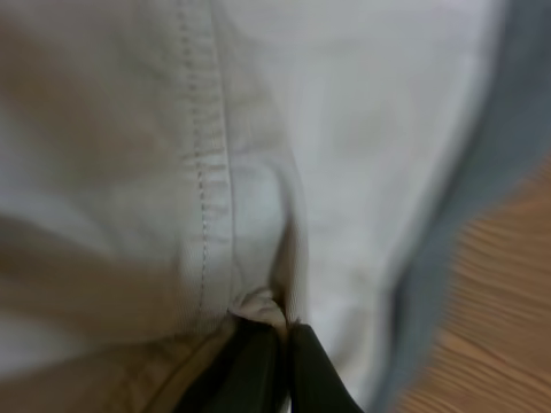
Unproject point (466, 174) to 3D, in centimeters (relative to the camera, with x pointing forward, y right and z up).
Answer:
(24.5, 12.8, 2.1)

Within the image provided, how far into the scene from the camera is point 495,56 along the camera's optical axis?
0.226 m

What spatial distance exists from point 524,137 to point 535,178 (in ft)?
0.108

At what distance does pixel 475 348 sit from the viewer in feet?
0.906

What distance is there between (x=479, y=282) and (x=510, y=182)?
0.075 metres

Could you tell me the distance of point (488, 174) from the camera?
25.1 cm

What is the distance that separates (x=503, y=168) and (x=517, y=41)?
0.081m

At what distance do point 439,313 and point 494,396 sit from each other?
0.096m

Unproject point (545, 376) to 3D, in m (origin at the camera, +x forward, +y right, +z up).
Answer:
(0.295, 0.222, -0.140)

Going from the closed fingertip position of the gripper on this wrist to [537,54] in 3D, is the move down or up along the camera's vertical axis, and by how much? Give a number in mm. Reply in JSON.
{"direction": "up", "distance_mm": 135}

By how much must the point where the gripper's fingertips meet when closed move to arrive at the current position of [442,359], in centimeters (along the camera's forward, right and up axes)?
(17.6, 12.2, -8.0)

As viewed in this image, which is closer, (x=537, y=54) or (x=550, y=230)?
(x=537, y=54)

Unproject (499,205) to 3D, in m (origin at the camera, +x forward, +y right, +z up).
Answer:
(0.259, 0.160, 0.000)

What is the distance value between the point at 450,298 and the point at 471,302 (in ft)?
0.062

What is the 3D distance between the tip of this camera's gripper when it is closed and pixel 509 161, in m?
0.236

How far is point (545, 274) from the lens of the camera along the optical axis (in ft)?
0.914

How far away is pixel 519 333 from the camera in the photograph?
28.3 centimetres

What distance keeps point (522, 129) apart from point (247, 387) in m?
0.273

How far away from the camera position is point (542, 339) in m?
0.288

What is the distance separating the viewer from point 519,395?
293mm

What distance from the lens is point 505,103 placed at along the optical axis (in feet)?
0.797

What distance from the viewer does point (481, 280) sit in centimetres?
26.7
